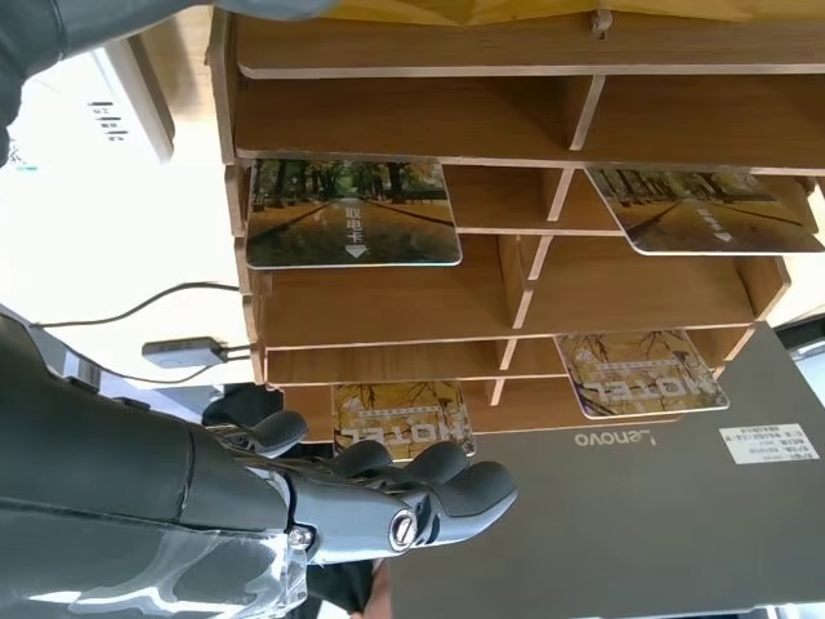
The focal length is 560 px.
Question: How far does the card located at (342, 213) extend at its longest?
Answer: Around 53 mm.

